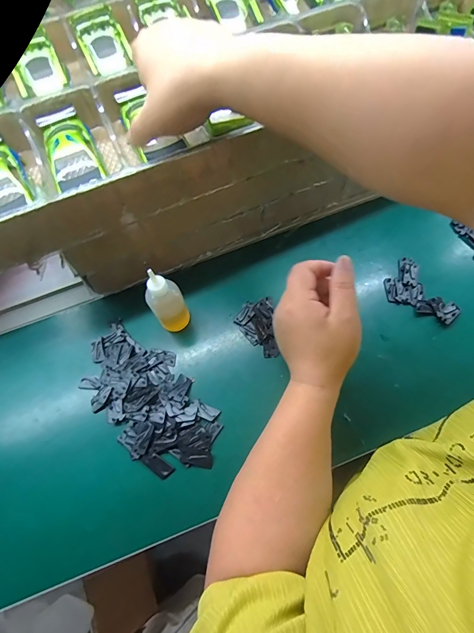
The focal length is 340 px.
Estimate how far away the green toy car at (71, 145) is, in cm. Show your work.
Opposite edges: (59, 110), (85, 187)
Physical size ≈ 8.7 cm
Size in the image = √((85 − 59)² + (187 − 110)²) = 81 px
Depth = focal length × physical size ÷ size in the image = 340 × 8.7 ÷ 81 = 36.5 cm
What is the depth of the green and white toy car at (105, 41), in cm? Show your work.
Opposite edges: (85, 10), (115, 75)
Physical size ≈ 8.9 cm
Size in the image = √((115 − 85)² + (75 − 10)²) = 72 px
Depth = focal length × physical size ÷ size in the image = 340 × 8.9 ÷ 72 = 42.0 cm
